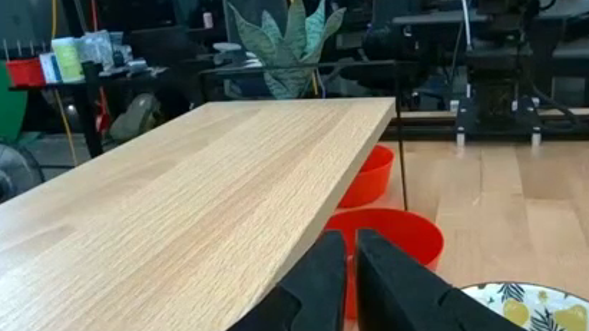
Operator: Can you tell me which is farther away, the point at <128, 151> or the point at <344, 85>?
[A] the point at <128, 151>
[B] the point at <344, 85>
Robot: [B] the point at <344, 85>
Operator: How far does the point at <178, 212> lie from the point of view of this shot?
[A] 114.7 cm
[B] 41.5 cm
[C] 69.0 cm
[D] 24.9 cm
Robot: [D] 24.9 cm
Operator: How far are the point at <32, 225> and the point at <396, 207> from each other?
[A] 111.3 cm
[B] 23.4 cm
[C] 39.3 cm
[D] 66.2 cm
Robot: [C] 39.3 cm
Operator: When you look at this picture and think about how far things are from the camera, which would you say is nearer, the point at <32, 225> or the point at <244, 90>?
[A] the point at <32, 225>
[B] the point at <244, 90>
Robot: [A] the point at <32, 225>
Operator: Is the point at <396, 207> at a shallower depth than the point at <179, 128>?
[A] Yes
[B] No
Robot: [B] No
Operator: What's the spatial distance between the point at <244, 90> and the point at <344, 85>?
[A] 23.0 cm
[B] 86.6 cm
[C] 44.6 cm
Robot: [A] 23.0 cm
